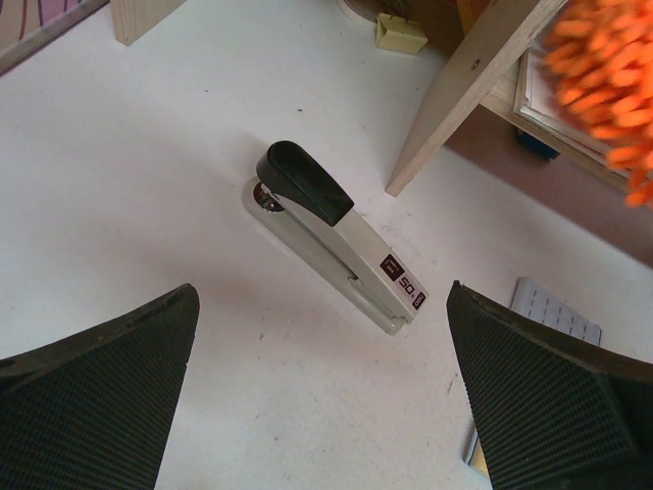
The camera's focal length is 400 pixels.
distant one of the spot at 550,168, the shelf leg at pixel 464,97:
the spot at 550,168
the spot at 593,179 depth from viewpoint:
17.8 in
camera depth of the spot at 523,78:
9.4 in
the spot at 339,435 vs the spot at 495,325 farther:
the spot at 339,435
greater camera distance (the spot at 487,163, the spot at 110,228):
the spot at 487,163
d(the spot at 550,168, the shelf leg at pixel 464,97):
9.6 in
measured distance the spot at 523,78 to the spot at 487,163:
6.7 in
